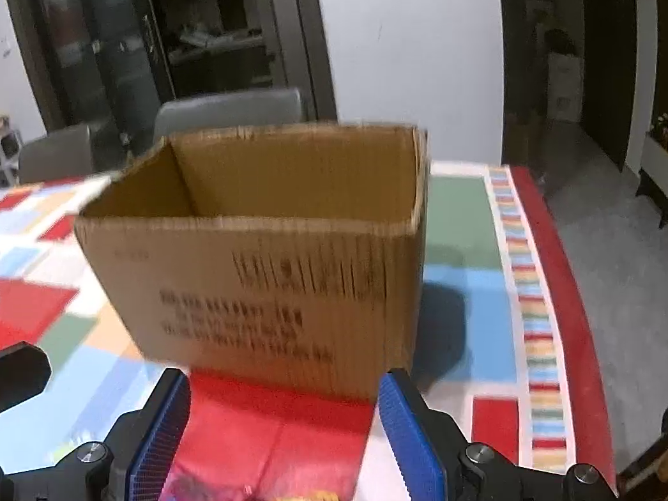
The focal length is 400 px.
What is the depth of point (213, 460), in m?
0.253
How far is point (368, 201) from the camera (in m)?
0.324
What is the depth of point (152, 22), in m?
1.378
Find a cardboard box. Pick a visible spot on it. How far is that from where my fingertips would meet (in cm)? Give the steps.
Where the fingertips would meet: pixel (287, 377), depth ≈ 12.9 cm
Cardboard box: pixel (248, 254), depth ≈ 20.7 cm
Ahead = object depth − fingertip depth = 20.7 − 12.9 = 7.8 cm
Right of the fingertips ≈ -2.0 cm
Down from the fingertips ≈ -4.4 cm
Distance = √(ahead² + right² + down²) = √(7.8² + (-2.0)² + (-4.4)²) = 9.2 cm
